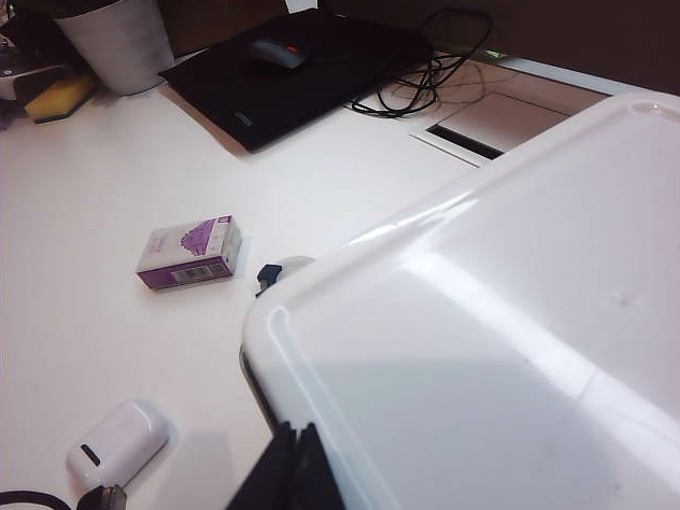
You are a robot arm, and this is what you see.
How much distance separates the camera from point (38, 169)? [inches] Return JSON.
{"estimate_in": 26.8}
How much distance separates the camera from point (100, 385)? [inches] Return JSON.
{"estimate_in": 14.1}
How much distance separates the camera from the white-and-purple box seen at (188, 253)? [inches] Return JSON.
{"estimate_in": 15.9}
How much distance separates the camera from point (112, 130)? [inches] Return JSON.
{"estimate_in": 28.3}
